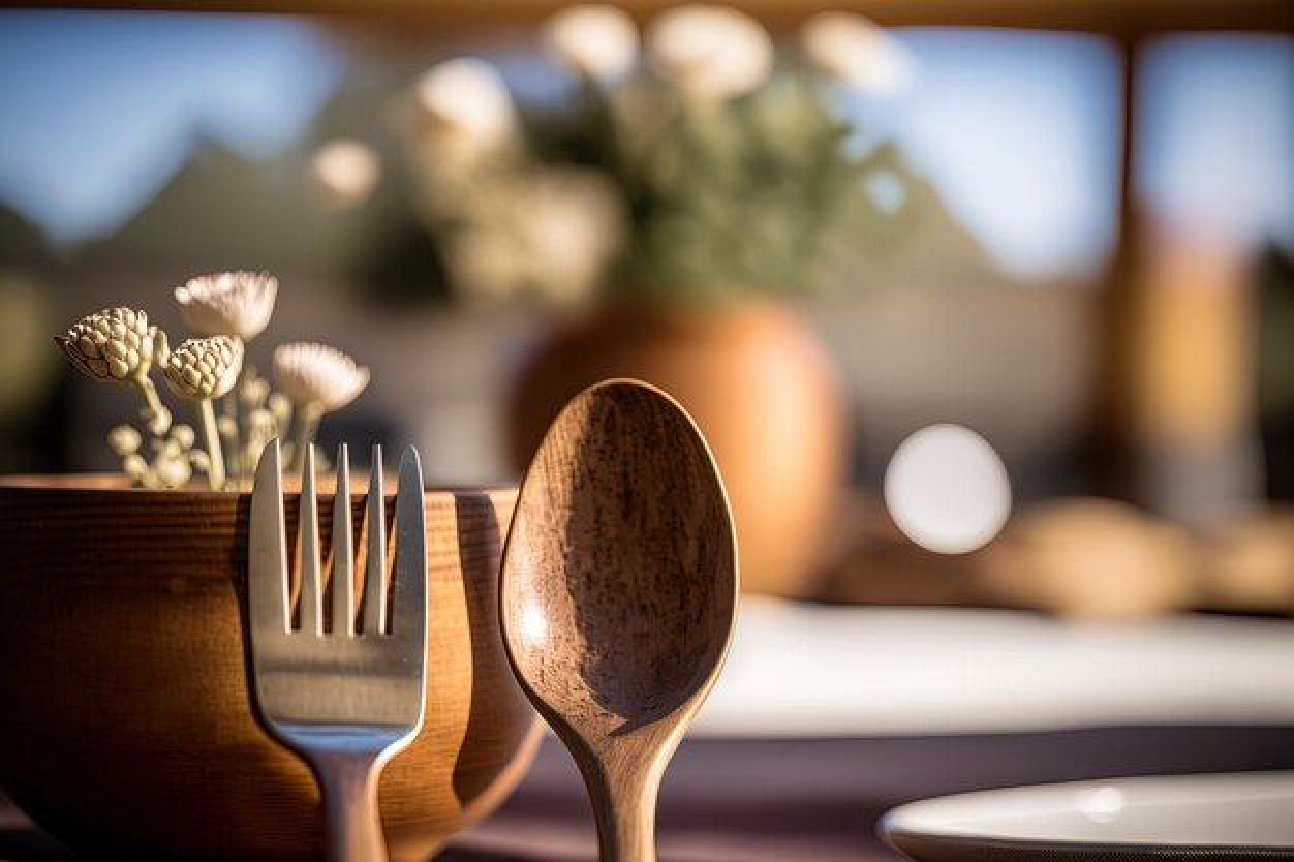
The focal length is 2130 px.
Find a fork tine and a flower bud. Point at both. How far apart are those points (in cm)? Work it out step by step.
Fork tine: pixel (267, 546), depth ≈ 37.9 cm
Flower bud: pixel (110, 344), depth ≈ 37.8 cm
Offset in the image plane ≈ 4.5 cm
Depth offset = 37.9 − 37.8 = 0.1 cm
Total distance = √(offset in the image plane² + depth offset²) = √(4.5² + 0.1²) = 4.5 cm
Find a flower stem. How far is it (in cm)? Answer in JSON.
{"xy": [211, 445], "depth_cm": 41.1}
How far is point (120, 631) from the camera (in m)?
0.384
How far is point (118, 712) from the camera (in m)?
0.385
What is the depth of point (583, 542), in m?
0.410
